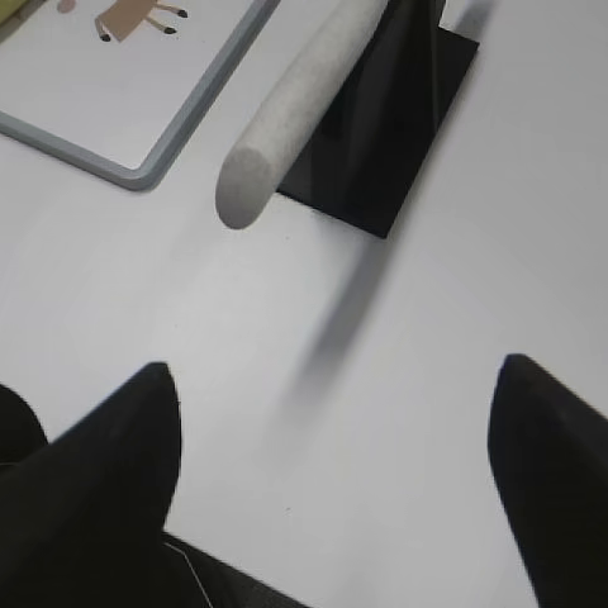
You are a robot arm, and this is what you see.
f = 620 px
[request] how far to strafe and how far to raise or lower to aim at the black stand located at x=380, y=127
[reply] 2.7 centimeters to the right, 0.9 centimeters up
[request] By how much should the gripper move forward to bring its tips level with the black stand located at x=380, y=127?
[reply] approx. 24.6 centimeters
